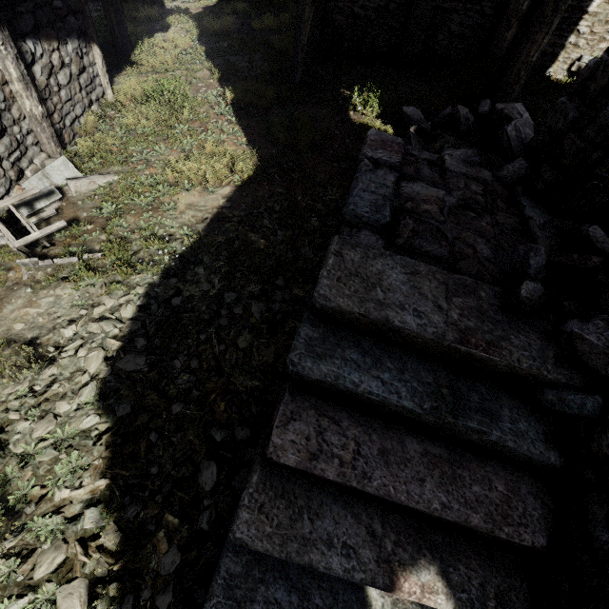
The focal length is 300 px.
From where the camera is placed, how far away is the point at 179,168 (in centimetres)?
511

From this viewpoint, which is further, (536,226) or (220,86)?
(220,86)

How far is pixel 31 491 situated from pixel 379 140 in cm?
550

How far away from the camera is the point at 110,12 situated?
700cm

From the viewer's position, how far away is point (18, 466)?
8.77 feet

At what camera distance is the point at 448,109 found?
627 cm

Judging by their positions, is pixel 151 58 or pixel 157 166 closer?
pixel 157 166

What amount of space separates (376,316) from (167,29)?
1182 centimetres

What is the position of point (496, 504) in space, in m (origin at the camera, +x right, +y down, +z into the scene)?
(1.49, 1.56, 2.37)

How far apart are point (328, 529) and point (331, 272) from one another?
2018 mm

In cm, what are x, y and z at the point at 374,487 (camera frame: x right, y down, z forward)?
(53, 138, 229)

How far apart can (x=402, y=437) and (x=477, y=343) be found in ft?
3.25

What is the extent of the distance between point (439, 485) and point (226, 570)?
1.76 metres

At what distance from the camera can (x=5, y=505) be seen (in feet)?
8.38

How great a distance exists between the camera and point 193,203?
4.83 m

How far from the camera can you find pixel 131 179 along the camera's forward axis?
4.97m

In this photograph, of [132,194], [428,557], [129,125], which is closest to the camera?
[428,557]

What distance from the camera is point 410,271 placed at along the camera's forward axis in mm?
2814

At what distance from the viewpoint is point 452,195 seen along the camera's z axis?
3.92 meters

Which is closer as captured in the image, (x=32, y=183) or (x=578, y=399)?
(x=578, y=399)

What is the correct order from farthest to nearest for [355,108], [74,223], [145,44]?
1. [145,44]
2. [355,108]
3. [74,223]

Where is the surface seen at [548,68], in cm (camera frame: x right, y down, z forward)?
(653, -633, 815)

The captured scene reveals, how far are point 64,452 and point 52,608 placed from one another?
1.09 m
